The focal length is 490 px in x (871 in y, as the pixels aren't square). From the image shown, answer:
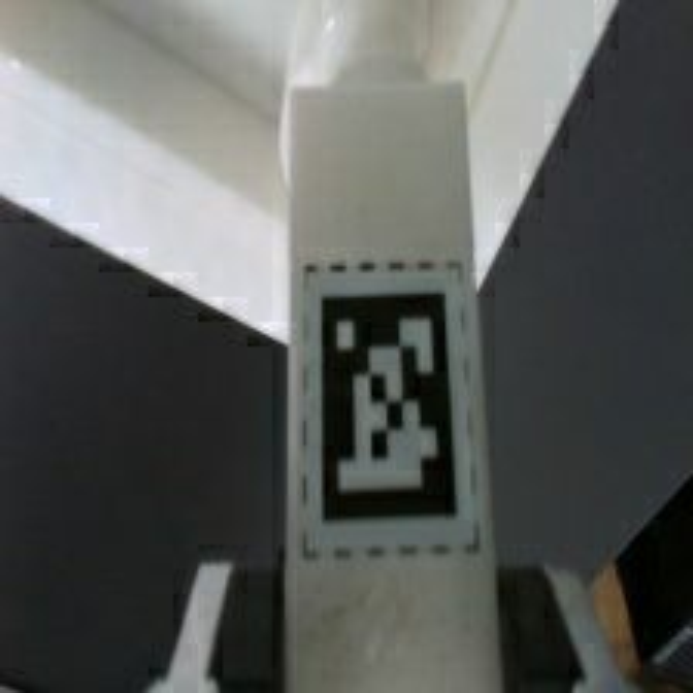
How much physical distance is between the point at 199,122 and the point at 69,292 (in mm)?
87

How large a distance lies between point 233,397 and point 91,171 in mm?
92

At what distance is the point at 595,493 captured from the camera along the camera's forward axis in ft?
0.772

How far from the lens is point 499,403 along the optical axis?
21.0 centimetres

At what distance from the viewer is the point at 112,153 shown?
0.129 metres

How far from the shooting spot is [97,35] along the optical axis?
0.434 ft

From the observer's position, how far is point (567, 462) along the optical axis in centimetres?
22.6

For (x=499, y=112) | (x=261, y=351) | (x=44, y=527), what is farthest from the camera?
(x=44, y=527)

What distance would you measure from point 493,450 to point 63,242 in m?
0.182

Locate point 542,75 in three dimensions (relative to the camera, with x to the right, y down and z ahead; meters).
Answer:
(0.046, -0.036, 0.118)

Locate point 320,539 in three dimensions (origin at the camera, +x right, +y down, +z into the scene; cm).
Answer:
(-0.5, 1.6, 7.1)

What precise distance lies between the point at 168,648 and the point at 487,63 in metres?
0.281

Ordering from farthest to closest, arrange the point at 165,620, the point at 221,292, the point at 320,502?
the point at 165,620 → the point at 221,292 → the point at 320,502

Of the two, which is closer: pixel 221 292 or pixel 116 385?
pixel 221 292

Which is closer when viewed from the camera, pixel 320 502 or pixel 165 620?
pixel 320 502

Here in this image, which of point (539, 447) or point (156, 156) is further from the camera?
point (539, 447)

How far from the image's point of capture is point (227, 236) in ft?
0.455

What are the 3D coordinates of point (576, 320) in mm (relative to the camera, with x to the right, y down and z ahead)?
(87, -5, 190)

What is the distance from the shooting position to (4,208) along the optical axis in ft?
0.568

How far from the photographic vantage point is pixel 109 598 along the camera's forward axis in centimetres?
28.4

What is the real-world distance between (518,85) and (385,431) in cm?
7.1

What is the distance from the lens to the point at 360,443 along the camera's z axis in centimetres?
7.4

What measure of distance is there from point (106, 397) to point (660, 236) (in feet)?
0.728
